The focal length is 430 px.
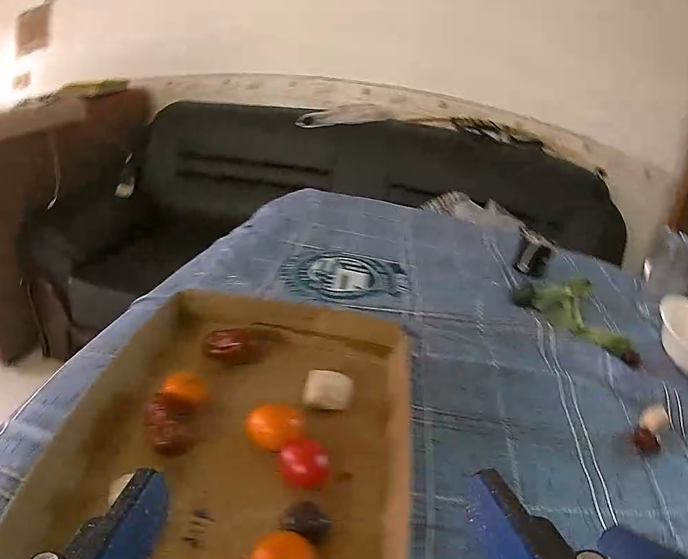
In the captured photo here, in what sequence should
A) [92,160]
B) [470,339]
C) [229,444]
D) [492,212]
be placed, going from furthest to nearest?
[92,160] → [492,212] → [470,339] → [229,444]

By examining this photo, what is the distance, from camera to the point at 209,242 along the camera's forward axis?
1.41 m

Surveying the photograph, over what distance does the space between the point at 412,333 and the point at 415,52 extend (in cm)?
142.5

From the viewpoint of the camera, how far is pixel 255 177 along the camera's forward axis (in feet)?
4.90

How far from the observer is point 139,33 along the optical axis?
1.60m

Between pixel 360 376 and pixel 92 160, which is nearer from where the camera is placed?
pixel 360 376

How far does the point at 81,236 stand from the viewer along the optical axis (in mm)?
1194

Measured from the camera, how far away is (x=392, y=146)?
4.628 ft

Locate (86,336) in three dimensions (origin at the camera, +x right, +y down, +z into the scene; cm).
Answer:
(-84.9, 15.9, 122.0)

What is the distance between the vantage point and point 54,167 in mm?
1223

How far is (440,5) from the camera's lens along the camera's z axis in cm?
136.6

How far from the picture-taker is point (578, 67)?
133.2 centimetres

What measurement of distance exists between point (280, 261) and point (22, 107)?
128.6cm

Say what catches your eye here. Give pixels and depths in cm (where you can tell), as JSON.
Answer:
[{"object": "black sofa", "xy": [320, 167], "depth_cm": 144.5}, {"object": "shallow cardboard tray", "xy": [392, 514]}, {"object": "red tomato", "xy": [304, 463], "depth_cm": 23.0}, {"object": "dark plum", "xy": [307, 521], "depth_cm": 20.0}]

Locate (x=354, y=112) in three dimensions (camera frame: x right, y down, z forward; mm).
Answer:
(41, -598, 1438)

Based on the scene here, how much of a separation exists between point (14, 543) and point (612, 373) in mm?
540

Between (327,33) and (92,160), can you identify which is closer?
(92,160)

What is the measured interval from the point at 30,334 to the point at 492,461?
5.440 ft
